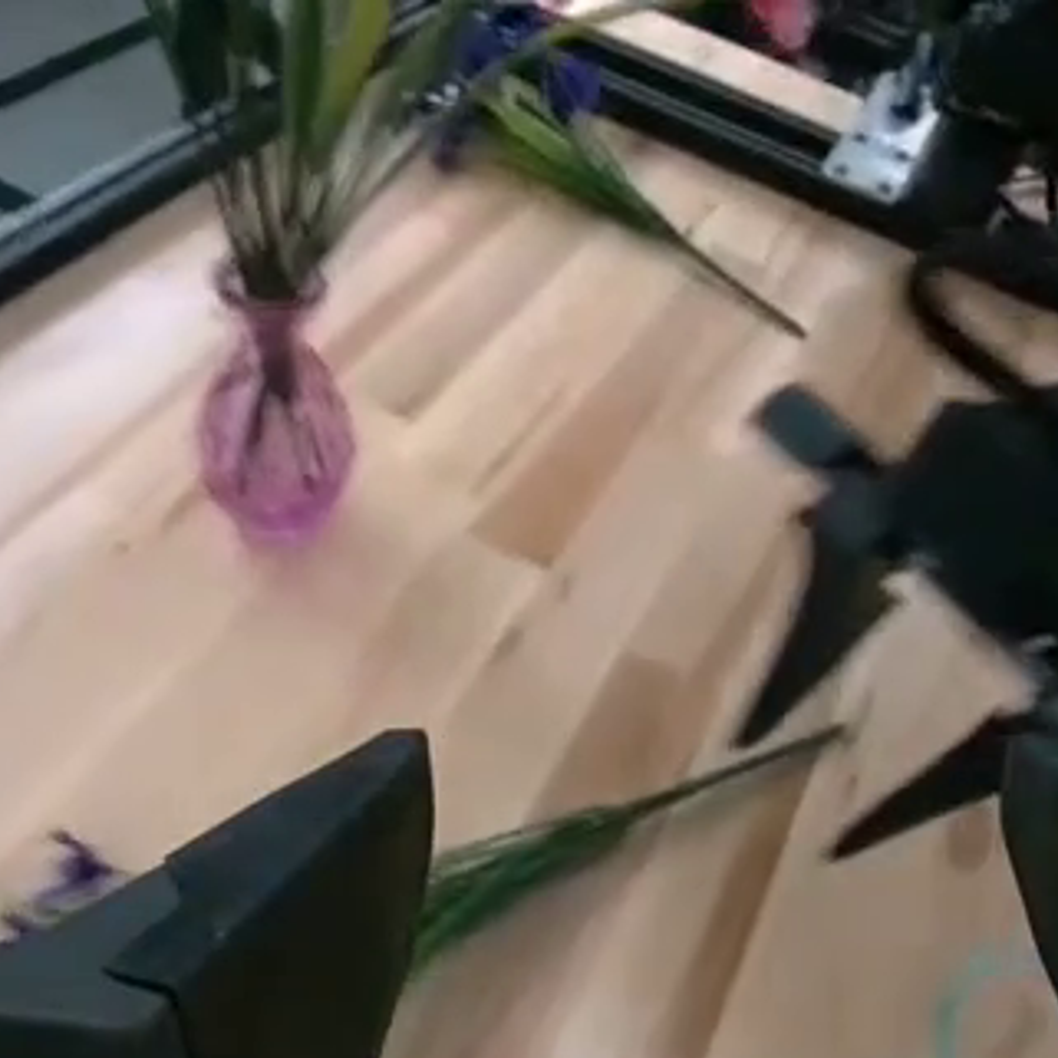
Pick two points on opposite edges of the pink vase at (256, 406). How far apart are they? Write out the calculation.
Actual span ~ 5.1 cm
Endpoints: (206, 400), (349, 419)
Span in pixels = sqrt((349 - 206)**2 + (419 - 400)**2) = 144 px
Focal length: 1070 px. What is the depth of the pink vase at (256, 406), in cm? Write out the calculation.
Depth = focal length * actual span / span in pixels = 1070 * 5.1 / 144 = 37.9 cm
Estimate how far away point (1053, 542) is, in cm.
25.0
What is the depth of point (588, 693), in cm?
41.6
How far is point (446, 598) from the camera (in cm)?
42.9
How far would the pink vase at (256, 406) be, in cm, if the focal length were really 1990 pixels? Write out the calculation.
Depth = focal length * actual span / span in pixels = 1990 * 5.1 / 144 = 70.5 cm
